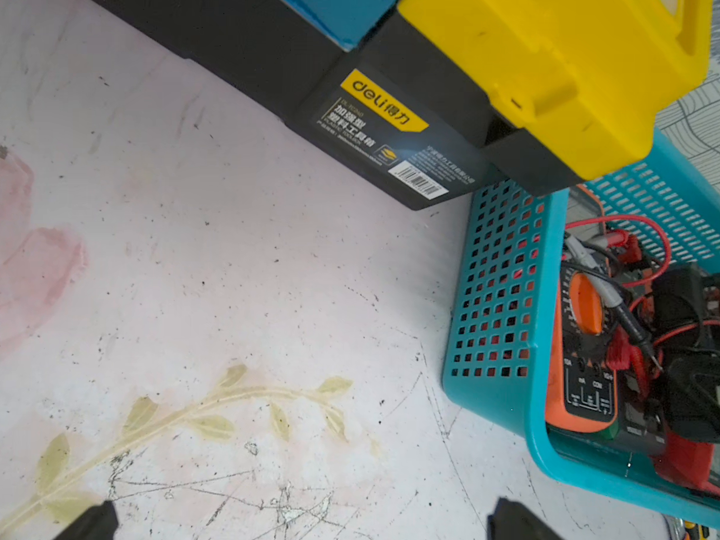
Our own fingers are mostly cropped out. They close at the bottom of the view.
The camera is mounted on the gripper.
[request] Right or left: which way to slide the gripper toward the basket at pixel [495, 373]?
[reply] right
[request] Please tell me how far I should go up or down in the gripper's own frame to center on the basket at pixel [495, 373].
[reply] For the arm to point straight at the basket at pixel [495, 373], its up/down shift in the end effector's frame is 6.8 centimetres down.
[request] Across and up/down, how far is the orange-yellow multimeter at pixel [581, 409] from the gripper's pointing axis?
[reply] Shift 17.9 centimetres to the right and 8.6 centimetres down.
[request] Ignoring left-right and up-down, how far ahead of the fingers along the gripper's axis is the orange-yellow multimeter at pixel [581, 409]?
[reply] 13.8 centimetres.
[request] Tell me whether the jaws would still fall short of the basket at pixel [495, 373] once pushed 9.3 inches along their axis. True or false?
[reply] false
